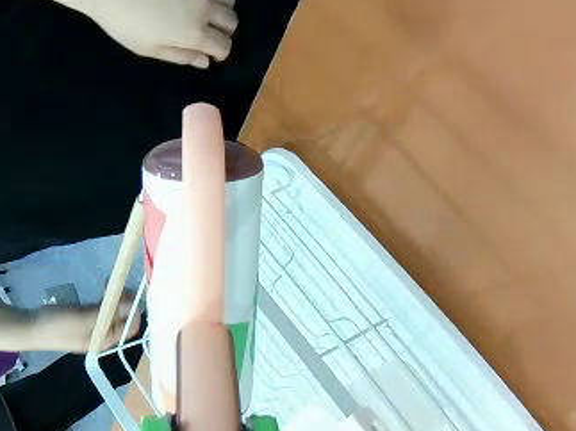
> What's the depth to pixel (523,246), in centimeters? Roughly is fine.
44 centimeters
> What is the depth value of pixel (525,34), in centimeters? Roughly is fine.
39 centimeters
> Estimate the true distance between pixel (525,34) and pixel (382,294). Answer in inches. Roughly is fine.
9 inches
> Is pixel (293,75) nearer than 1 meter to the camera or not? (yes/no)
yes
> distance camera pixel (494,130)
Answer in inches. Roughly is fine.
17 inches
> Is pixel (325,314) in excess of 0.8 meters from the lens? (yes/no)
no
